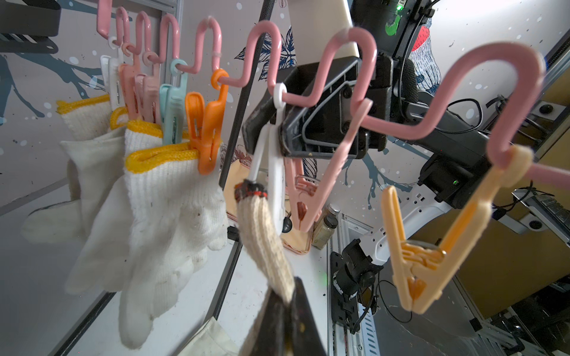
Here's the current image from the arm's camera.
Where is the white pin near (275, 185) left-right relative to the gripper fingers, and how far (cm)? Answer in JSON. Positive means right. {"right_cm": -0.4}
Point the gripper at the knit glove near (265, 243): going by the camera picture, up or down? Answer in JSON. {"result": "up"}
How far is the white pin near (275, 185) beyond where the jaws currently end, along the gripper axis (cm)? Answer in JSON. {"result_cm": 3.0}
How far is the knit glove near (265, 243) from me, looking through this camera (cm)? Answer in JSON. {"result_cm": 8.0}
